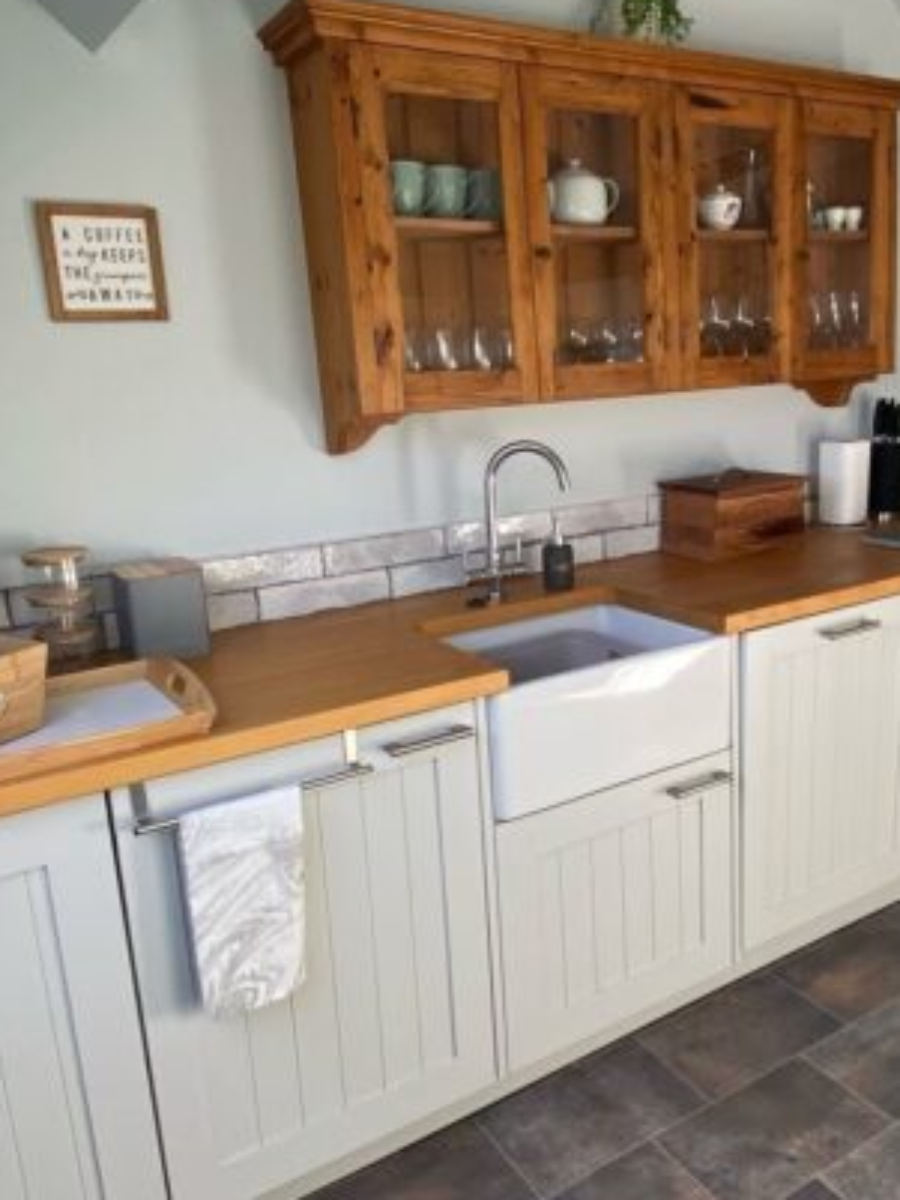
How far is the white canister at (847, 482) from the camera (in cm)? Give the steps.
Edges: (844, 439), (841, 526)
Actual size: about 24.5 cm
Apparent size = sqrt((844 - 841)^2 + (526 - 439)^2) = 87 px
Focal length: about 1130 px
Distance = focal length * actual size / apparent size = 1130 * 24.5 / 87 = 318.2 cm
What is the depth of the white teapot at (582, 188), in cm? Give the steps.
Edges: (547, 192), (618, 192)
Actual size: about 15.1 cm
Apparent size = 618 - 547 = 71 px
Distance = focal length * actual size / apparent size = 1130 * 15.1 / 71 = 240.3 cm
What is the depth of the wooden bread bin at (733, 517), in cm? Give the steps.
Edges: (658, 514), (807, 510)
Actual size: about 37.7 cm
Apparent size = sqrt((807 - 658)^2 + (514 - 510)^2) = 149 px
Distance = focal length * actual size / apparent size = 1130 * 37.7 / 149 = 285.9 cm
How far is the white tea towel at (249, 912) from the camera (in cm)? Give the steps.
Edges: (240, 796), (257, 1011)
Actual size: about 32.3 cm
Apparent size = sqrt((257 - 240)^2 + (1011 - 796)^2) = 216 px
Distance = focal length * actual size / apparent size = 1130 * 32.3 / 216 = 169.0 cm
